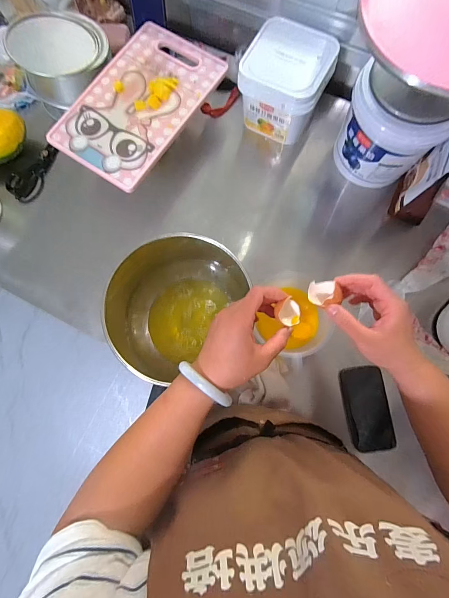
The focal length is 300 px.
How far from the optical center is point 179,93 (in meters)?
0.644

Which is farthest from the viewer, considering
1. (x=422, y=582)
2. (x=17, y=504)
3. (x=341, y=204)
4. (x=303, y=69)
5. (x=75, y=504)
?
(x=17, y=504)

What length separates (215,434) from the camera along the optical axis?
46.7 cm

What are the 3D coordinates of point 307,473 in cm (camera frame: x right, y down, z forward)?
(8.6, 18.1, 31.5)

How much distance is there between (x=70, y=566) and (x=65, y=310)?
1.647ft

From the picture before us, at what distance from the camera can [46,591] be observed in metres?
0.256

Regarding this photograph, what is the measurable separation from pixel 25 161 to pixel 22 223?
0.489ft

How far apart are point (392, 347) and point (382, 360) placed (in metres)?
0.019

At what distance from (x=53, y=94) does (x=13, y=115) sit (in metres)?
0.101

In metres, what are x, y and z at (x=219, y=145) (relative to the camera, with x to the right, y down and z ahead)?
(-0.013, -0.422, 0.837)

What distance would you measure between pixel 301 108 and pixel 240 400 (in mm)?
608

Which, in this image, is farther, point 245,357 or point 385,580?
point 245,357

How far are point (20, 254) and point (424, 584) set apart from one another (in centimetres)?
82.3

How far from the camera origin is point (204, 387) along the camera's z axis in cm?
34.7

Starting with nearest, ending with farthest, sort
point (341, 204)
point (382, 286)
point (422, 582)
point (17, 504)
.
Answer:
point (422, 582) < point (382, 286) < point (341, 204) < point (17, 504)

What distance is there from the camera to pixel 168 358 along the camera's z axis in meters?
0.608

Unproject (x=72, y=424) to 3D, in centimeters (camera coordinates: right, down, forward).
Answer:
(-63.9, 53.1, 128.2)

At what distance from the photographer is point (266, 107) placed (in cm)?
65.6

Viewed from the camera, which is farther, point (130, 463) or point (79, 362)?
point (79, 362)

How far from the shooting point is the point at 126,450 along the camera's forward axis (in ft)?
1.090

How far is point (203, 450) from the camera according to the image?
45.7 cm

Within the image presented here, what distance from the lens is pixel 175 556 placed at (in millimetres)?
252

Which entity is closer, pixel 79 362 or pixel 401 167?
pixel 401 167
